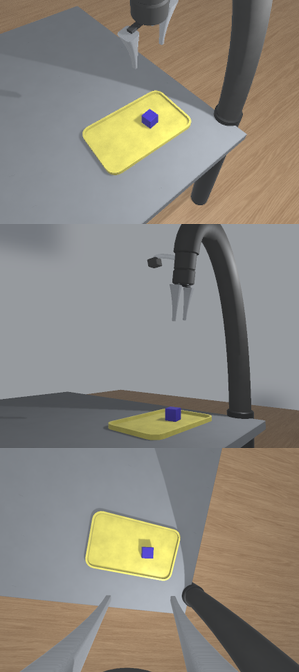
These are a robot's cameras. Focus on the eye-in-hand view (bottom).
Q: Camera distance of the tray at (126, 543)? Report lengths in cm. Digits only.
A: 47.5
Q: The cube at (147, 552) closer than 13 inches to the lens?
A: Nope
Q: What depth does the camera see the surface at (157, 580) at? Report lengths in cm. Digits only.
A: 51.3
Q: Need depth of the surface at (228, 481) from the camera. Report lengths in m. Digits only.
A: 1.210
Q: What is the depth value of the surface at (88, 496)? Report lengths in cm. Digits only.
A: 44.0
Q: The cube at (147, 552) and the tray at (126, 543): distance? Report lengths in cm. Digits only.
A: 8.5
